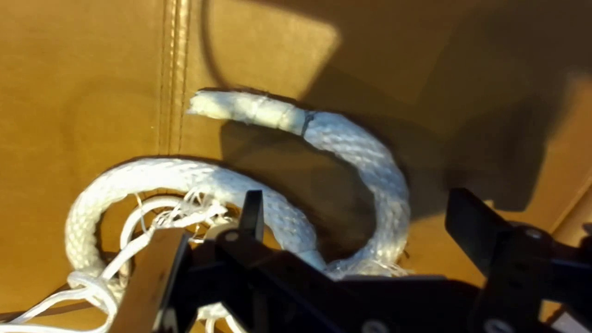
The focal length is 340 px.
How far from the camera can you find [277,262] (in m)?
0.10

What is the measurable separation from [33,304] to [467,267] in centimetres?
29.5

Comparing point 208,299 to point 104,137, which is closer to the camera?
point 208,299

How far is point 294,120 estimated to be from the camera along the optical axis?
16.8 centimetres

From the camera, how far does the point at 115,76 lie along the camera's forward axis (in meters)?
0.17

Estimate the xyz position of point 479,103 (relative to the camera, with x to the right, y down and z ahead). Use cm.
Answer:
(8.8, -3.0, 16.2)

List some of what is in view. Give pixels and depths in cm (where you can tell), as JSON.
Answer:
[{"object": "thick white braided rope", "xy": [391, 198]}, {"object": "tan leather seat", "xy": [259, 41], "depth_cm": 15.8}]

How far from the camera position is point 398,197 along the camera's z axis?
170mm

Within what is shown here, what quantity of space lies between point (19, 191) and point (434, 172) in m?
0.24

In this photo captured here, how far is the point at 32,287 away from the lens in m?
0.24

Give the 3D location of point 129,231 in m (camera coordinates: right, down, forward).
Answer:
(-0.101, 0.039, 0.206)

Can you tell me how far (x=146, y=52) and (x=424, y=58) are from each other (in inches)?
5.13

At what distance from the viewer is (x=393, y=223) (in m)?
0.17

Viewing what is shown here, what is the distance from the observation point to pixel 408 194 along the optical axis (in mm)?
174

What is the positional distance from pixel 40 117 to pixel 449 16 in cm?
20.7

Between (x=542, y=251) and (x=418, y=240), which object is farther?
(x=418, y=240)

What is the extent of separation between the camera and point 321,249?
20.8 cm

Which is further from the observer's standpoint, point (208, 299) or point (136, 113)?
point (136, 113)
